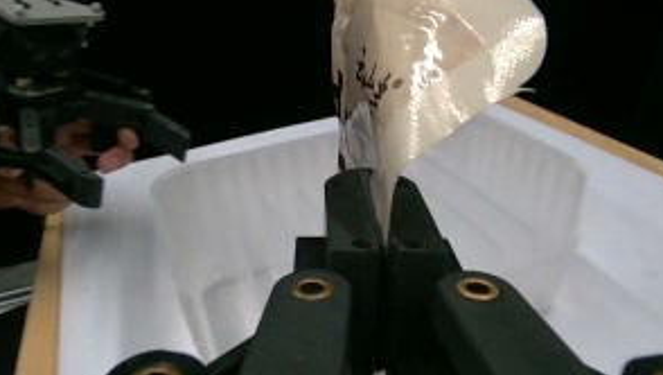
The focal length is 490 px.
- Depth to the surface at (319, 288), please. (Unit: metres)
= 0.073
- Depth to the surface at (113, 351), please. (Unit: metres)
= 0.302
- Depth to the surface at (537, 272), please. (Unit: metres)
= 0.276
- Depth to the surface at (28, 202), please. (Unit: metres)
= 0.363
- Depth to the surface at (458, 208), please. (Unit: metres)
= 0.312
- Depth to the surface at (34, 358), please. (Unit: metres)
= 0.314
